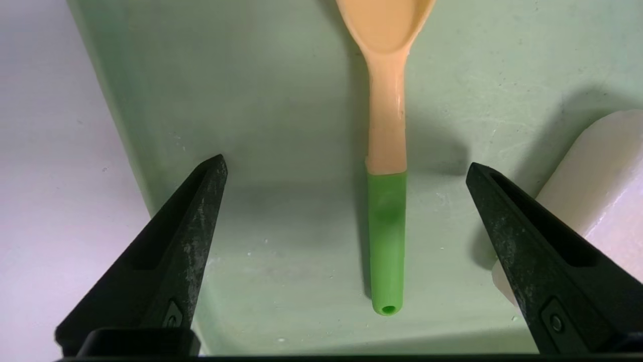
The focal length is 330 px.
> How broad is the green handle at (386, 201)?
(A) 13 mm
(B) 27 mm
A
